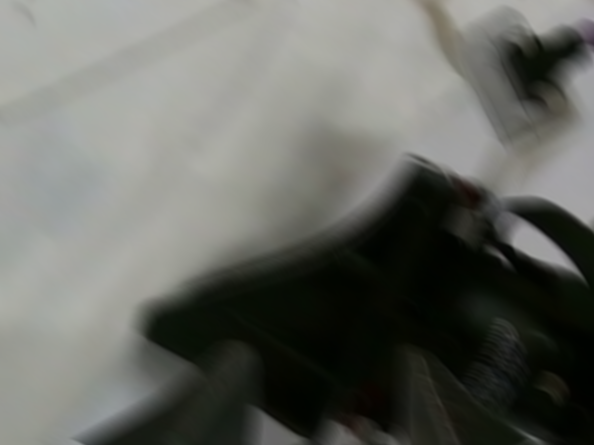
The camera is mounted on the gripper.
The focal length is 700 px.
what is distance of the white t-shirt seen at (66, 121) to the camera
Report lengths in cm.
27.2 centimeters.

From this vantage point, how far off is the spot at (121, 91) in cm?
28.6 centimeters.

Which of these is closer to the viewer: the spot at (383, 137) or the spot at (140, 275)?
The spot at (140, 275).

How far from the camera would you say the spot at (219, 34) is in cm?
31.6 centimeters.

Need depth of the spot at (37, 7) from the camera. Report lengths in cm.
27.0 centimeters.

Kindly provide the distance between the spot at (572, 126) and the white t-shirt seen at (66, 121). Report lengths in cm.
18.4 centimeters.

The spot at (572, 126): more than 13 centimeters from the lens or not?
Yes.

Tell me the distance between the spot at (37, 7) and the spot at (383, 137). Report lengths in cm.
17.7 centimeters.

